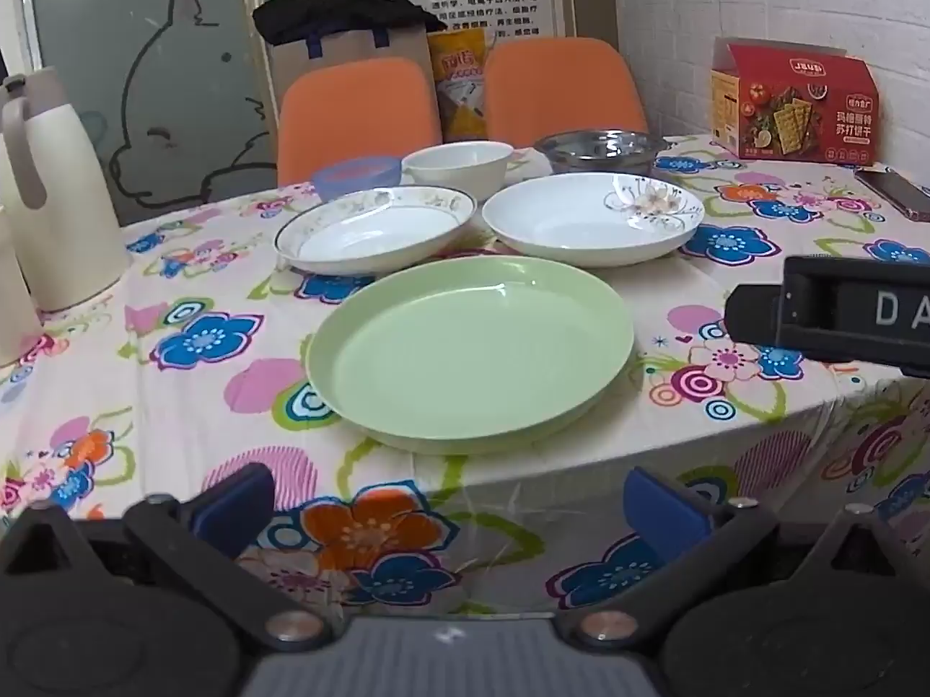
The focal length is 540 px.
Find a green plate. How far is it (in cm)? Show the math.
Position in the image: (471, 354)
Opposite edges: (309, 382), (633, 328)
Apparent size = √((633 − 309)² + (382 − 328)²) = 328 px
Physical size ≈ 17.5 cm
Depth = focal length × physical size ÷ apparent size = 540 × 17.5 ÷ 328 = 28.8 cm
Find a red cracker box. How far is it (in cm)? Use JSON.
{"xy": [794, 108], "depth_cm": 54.7}
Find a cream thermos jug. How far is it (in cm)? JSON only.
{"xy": [53, 191], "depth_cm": 40.9}
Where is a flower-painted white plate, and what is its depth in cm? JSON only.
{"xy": [591, 216], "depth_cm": 45.7}
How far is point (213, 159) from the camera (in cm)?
155.9
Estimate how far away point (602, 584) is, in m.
0.28
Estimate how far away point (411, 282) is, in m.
0.36
